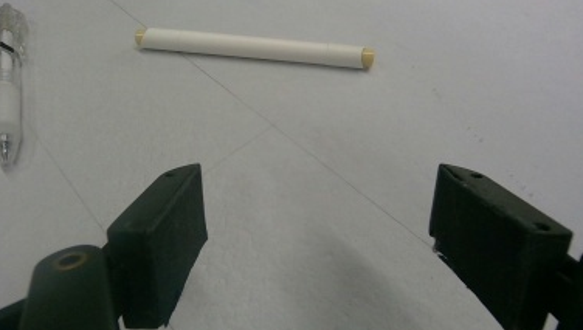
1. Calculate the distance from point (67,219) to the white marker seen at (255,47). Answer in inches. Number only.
5.3
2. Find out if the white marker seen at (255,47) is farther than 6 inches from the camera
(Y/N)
Y
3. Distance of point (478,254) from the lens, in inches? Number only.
3.1
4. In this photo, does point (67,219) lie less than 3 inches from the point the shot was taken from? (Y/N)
N
